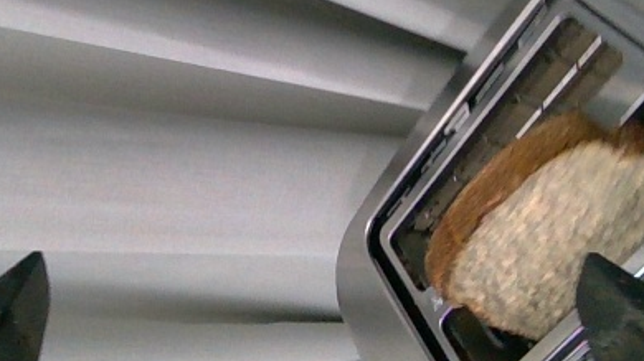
Is the bread located at 572,190 beyond where the jaws end up after a 220mm advance along their pointing direction? Return JSON.

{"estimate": false}

How far to the left or right of where the gripper is pointing is the bread located at 572,190, in millimetres? Return JSON. Count left as positive.

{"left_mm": -109}

What is the current distance between the fingertips and the toaster, in millimetres? Return JSON.

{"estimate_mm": 210}

